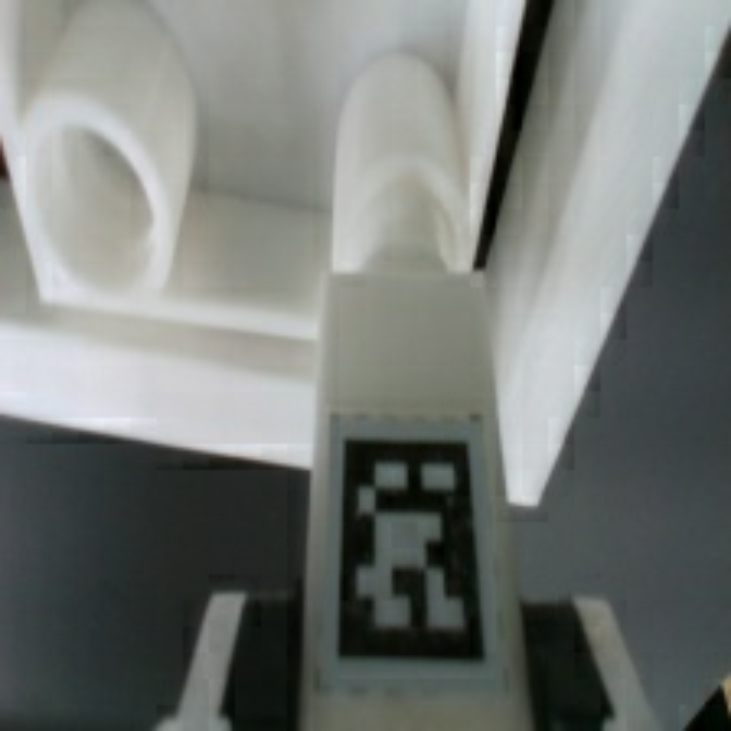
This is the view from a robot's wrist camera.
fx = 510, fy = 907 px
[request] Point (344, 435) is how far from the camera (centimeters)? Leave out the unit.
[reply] 7.7
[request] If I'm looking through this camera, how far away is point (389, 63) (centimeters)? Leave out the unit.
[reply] 12.8
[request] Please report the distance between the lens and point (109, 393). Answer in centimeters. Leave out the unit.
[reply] 13.6
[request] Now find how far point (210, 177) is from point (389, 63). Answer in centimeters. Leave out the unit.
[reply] 5.3
